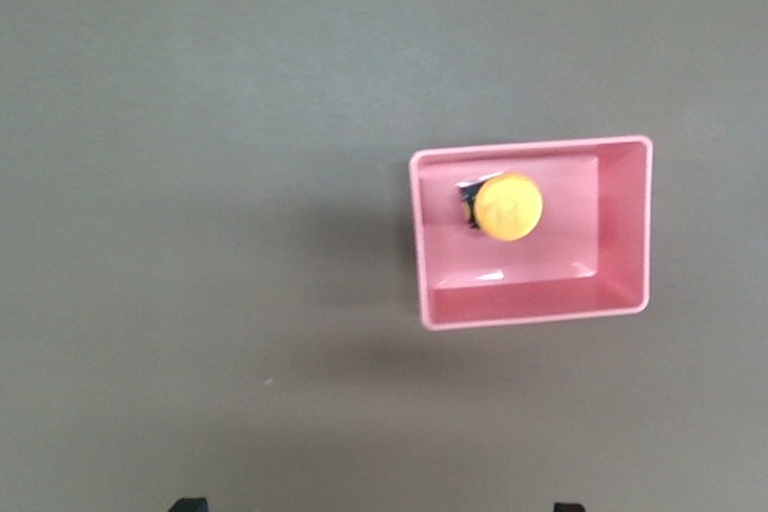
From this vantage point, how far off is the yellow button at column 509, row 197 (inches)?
The depth is 13.3 in.
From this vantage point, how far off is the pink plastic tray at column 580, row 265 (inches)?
The depth is 17.0 in.
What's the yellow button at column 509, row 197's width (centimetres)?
The yellow button at column 509, row 197: about 4.0 cm.
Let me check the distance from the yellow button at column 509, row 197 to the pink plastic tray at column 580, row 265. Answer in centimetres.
It's about 12.1 cm.
